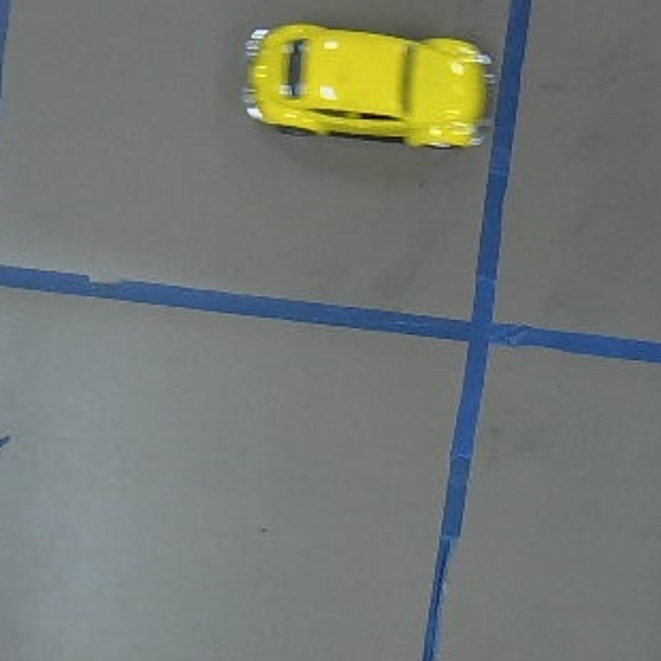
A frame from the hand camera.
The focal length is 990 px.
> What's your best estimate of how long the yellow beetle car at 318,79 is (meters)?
Approximately 0.115 meters.
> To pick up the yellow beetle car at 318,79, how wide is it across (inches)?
roughly 1.8 inches
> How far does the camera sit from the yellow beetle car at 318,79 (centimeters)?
It's 44.4 centimeters away.
